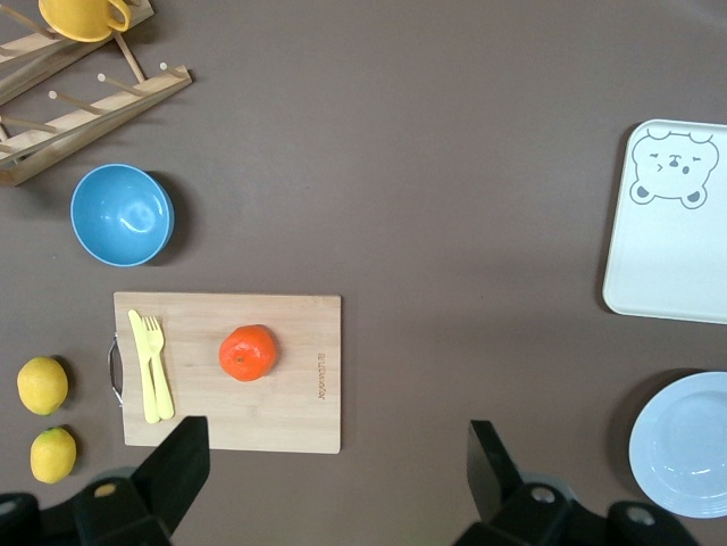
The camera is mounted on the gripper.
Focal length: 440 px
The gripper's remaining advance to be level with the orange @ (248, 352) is 16.3 inches.
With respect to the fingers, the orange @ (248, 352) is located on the left.
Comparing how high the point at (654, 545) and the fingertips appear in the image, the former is lower.
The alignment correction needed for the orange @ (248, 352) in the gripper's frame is 5.8 inches left and 2.9 inches down.
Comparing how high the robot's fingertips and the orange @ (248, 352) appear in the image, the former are lower.
